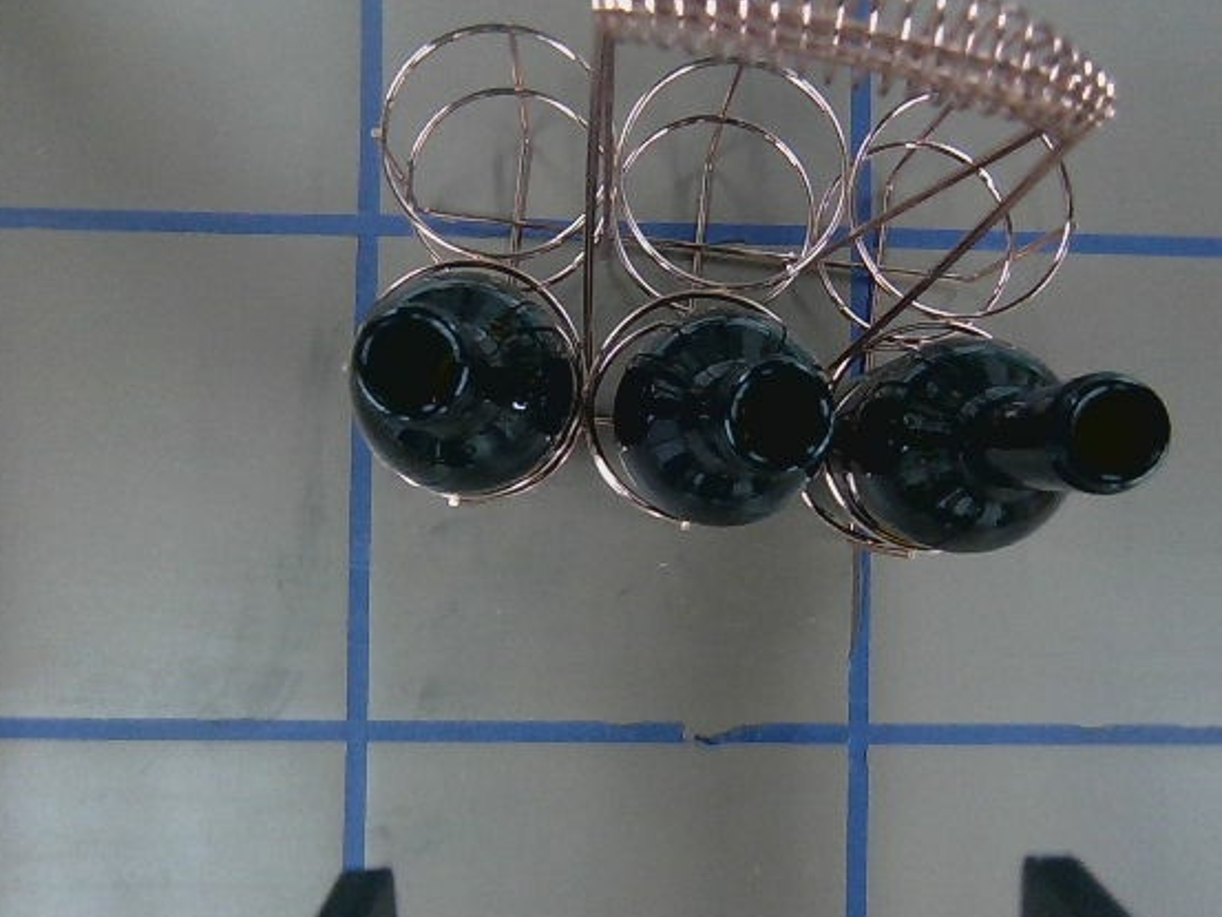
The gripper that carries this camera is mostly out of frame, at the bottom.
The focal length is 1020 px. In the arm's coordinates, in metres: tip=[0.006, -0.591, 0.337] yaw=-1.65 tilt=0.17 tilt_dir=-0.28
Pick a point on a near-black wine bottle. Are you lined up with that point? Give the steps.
Near-black wine bottle: pixel (467, 392)
Spot straight below the gripper: (631, 680)
Offset right in the image ≈ -0.044 m
Offset up in the image ≈ 0.091 m
Image right, in the arm's axes = (cos(yaw), sin(yaw)) = (cos(-1.65), sin(-1.65)) = (-0.079, -0.997)
Image up, in the arm's axes = (-sin(yaw), cos(yaw)) = (0.997, -0.079)
Move = offset right · image right + offset up · image up = -0.044 · (-0.079, -0.997) + 0.091 · (0.997, -0.079) = (0.094, 0.037) m
New position = tip + move = (0.006, -0.591) + (0.094, 0.037) = (0.100, -0.554) m
Length of the move = √(0.094² + 0.037²) = 0.101 m
Lined up (within 0.02 m)? 0.101 ≥ 0.02, so no
